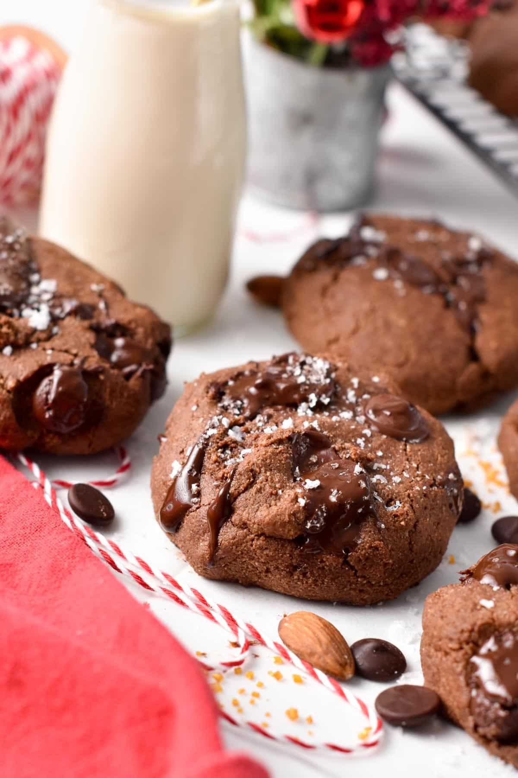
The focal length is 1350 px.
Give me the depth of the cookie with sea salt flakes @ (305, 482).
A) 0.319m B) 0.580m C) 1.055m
A) 0.319m
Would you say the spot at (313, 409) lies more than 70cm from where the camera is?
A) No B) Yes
A) No
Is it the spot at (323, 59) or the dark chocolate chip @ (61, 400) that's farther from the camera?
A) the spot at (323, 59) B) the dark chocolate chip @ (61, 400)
A) the spot at (323, 59)
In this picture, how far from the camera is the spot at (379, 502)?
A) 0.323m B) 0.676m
A) 0.323m
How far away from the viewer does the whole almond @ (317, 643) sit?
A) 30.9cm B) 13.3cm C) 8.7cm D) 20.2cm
A) 30.9cm
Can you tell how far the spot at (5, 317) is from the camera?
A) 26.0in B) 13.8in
B) 13.8in
